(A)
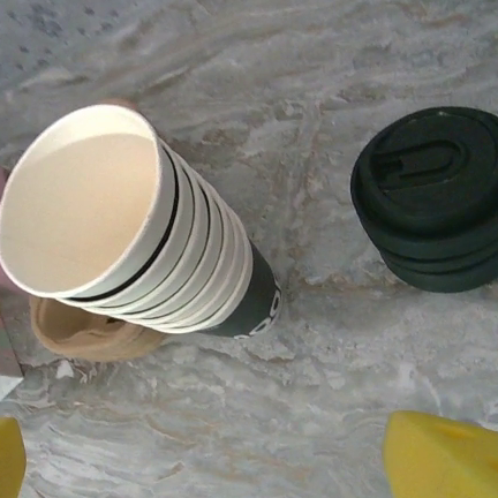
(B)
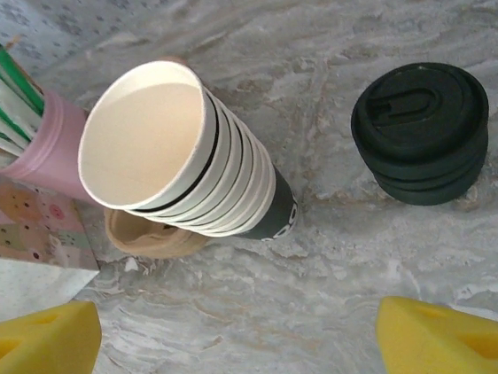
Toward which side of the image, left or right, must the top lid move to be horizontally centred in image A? left
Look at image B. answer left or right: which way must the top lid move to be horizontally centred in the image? left
